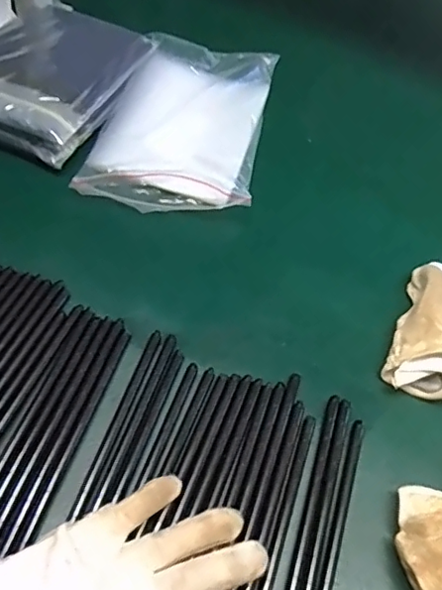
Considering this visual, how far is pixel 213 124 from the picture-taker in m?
0.529

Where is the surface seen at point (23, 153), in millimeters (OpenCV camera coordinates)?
(-179, -129, 506)

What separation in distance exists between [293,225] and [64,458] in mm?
263

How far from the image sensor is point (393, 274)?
19.25 inches

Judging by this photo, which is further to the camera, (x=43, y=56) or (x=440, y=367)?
(x=43, y=56)

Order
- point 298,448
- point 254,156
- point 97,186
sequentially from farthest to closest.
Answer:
point 254,156, point 97,186, point 298,448

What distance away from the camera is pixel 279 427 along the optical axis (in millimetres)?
387

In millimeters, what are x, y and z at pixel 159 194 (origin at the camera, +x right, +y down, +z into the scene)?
(-56, -91, 502)

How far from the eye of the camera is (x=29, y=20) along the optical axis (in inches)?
22.95

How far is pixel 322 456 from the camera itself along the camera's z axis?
0.379 metres

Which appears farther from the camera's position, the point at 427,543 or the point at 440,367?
the point at 440,367

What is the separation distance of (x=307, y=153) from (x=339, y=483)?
0.321 m

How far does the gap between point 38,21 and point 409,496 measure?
0.563 metres

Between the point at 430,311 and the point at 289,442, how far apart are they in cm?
14.1

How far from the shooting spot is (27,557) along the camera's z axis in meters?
0.301

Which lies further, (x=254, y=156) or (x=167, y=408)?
(x=254, y=156)

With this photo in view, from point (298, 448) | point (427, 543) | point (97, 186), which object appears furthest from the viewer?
point (97, 186)

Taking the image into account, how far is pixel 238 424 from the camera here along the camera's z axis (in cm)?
38.5

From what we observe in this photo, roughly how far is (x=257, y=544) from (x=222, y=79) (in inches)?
17.13

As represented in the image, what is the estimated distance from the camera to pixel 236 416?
0.388 meters

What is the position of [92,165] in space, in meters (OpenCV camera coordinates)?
(-0.115, -0.117, 0.502)

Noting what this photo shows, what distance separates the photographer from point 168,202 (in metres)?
0.500

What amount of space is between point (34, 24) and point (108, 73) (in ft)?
0.371
